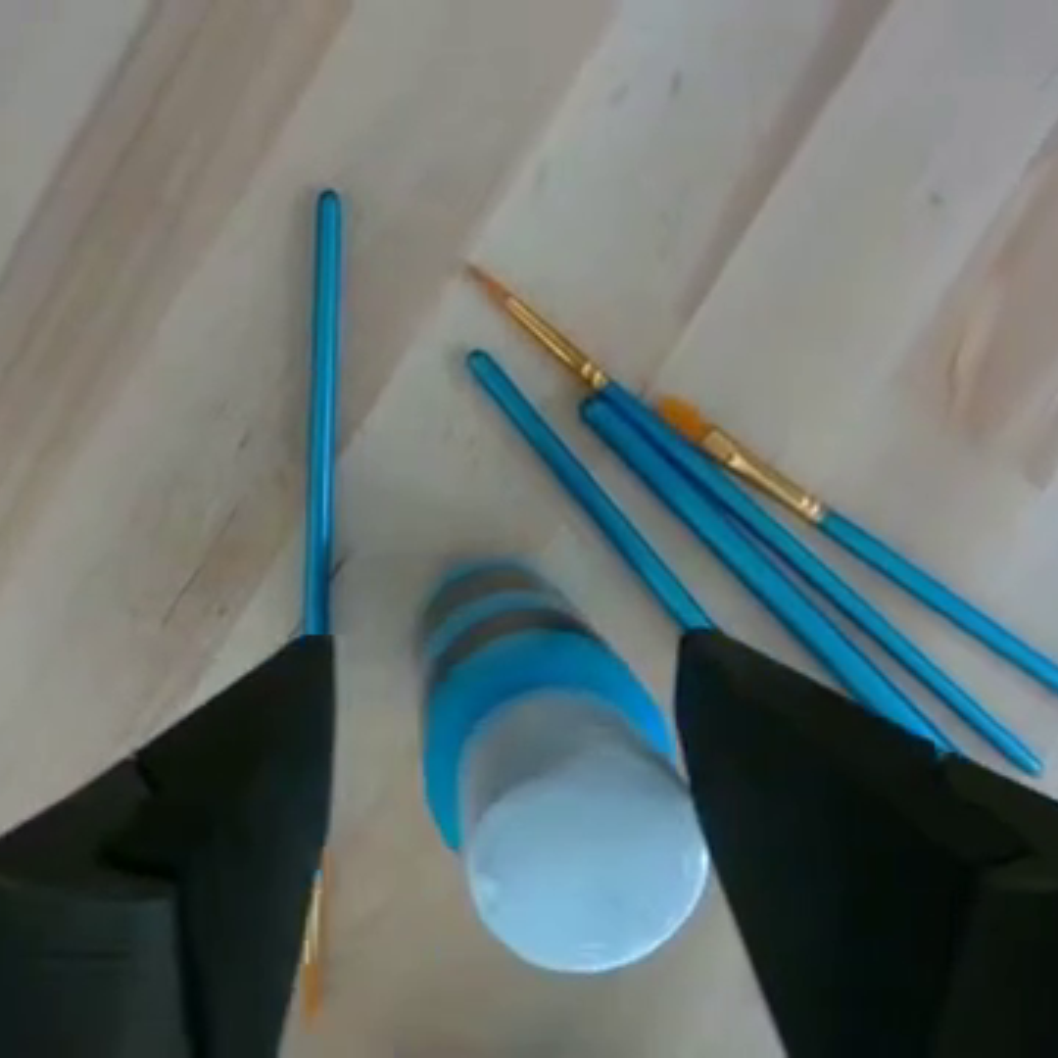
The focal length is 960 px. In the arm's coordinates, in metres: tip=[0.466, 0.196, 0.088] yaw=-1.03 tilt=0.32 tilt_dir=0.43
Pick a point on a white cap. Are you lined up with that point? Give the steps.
White cap: pixel (586, 862)
Where the gripper would land: (511, 655)
Error right in the image ≈ 0.004 m
Error up in the image ≈ -0.015 m
Image right, in the arm's axes = (cos(yaw), sin(yaw)) = (cos(-1.03), sin(-1.03)) = (0.515, -0.857)
Image up, in the arm's axes = (-sin(yaw), cos(yaw)) = (0.857, 0.515)
Move = error right × image right + error up × image up = 0.004 × (0.515, -0.857) + (-0.015) × (0.857, 0.515) = (-0.011, -0.011) m
Target = tip + move = (0.466, 0.196) + (-0.011, -0.011) = (0.455, 0.185) m
Length of the move = √((-0.011)² + (-0.011)²) = 0.016 m
Lined up (within 0.02 m)? 0.016 < 0.02, so yes
